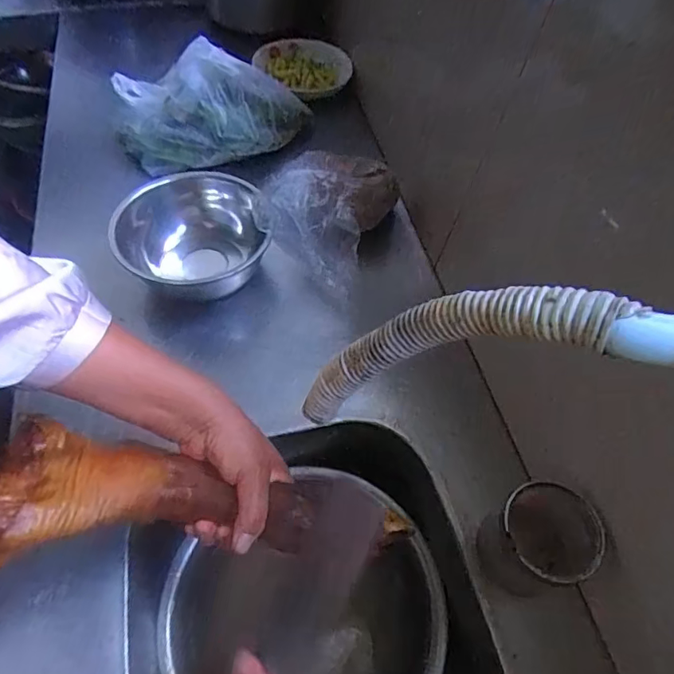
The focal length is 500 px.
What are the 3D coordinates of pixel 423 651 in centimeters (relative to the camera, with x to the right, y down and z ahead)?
(8.8, 32.2, 51.4)

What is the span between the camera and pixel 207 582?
554 millimetres

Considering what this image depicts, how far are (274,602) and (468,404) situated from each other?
30.8 cm

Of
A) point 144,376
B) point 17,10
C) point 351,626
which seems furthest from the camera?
point 17,10

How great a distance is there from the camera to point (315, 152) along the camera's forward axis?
2.245 feet

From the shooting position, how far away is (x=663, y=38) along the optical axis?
47.9 cm

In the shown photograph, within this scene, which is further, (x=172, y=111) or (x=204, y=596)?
(x=172, y=111)

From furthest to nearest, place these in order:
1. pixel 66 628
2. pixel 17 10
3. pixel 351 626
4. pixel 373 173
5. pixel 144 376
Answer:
pixel 17 10 > pixel 373 173 > pixel 351 626 > pixel 66 628 > pixel 144 376

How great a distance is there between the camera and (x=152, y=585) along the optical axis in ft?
1.69

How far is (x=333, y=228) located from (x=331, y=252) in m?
0.03

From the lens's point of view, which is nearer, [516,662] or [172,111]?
[516,662]

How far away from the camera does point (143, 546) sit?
529mm

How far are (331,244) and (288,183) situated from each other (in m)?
0.08

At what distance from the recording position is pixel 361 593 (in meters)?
0.55

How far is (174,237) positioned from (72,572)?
38.6 centimetres

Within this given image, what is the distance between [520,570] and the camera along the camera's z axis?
49.3 cm

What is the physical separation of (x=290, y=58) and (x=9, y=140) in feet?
2.56

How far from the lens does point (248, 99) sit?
72.9cm

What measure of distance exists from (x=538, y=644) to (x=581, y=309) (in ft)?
1.38

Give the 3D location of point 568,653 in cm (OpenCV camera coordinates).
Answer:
(21.1, 28.9, 45.9)

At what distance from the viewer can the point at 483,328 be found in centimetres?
22.0

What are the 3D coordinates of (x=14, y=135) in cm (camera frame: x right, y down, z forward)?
(-77.2, -48.4, 120.4)

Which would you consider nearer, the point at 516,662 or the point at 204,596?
the point at 516,662
